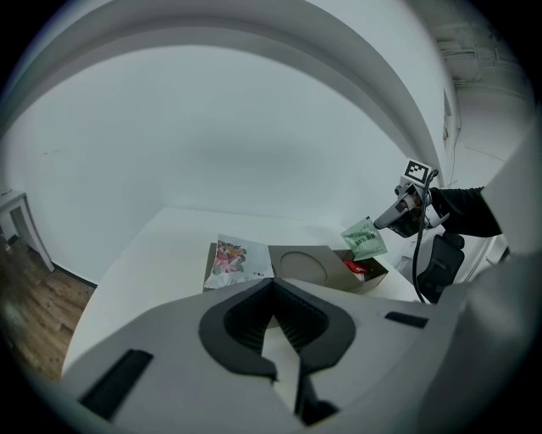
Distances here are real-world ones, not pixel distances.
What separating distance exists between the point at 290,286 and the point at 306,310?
0.099ft

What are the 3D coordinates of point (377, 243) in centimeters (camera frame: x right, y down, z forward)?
(25.2, 6.4, 25.1)

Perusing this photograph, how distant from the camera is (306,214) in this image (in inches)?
22.06

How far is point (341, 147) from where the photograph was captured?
1.513ft

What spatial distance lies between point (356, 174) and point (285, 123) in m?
0.419

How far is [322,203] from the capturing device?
556mm

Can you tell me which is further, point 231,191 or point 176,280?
point 231,191

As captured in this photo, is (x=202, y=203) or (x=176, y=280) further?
(x=202, y=203)

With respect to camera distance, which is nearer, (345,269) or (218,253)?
(218,253)

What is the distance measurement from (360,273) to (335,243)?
0.534ft

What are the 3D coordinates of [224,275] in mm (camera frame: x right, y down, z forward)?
(-54, 68, 137)

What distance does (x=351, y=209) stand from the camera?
632 mm

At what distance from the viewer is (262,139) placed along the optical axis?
380 millimetres

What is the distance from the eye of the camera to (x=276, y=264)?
18.9 cm

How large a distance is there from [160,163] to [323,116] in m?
0.590

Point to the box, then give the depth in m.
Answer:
[327,264], 0.214 m

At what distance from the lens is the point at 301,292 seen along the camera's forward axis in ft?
0.262

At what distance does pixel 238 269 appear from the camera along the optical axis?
15.1 cm
